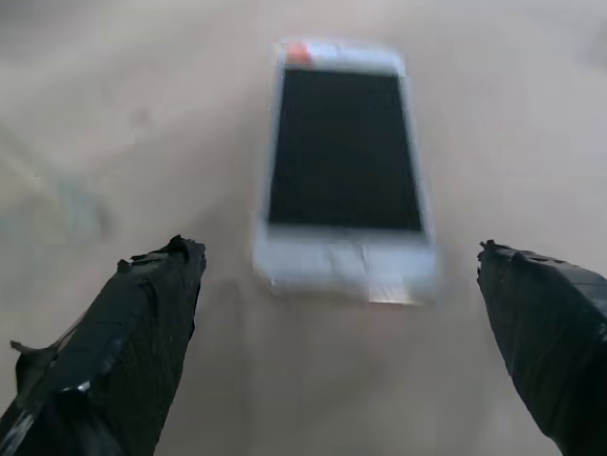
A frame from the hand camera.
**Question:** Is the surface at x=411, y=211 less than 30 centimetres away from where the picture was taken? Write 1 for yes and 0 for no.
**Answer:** 1

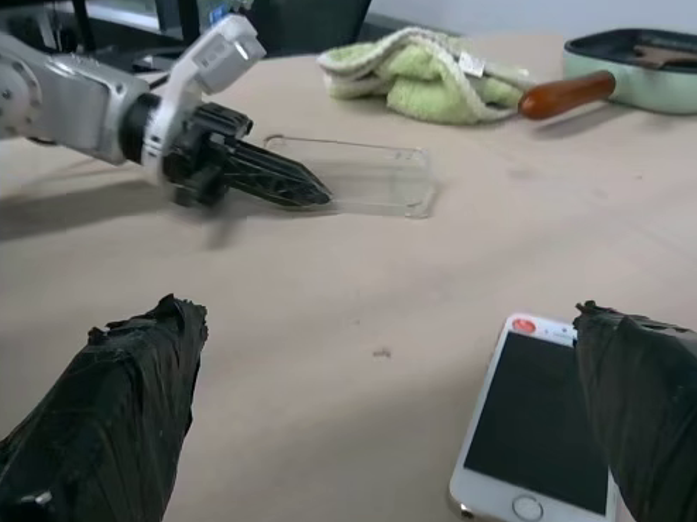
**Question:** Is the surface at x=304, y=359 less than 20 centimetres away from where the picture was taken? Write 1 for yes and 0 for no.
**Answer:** 0

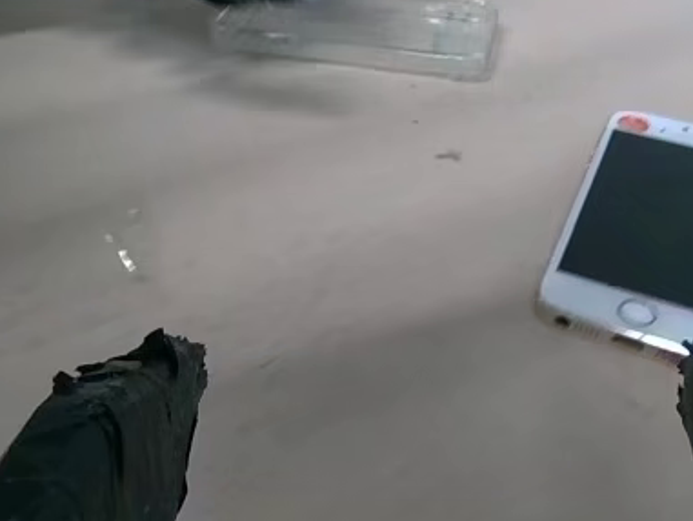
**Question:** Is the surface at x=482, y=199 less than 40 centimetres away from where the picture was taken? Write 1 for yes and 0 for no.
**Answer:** 1

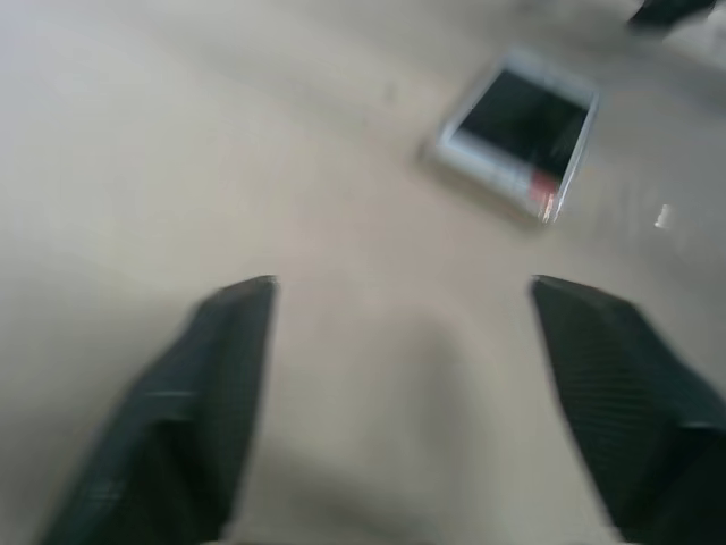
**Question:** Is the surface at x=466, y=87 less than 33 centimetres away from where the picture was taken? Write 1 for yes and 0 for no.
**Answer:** 1

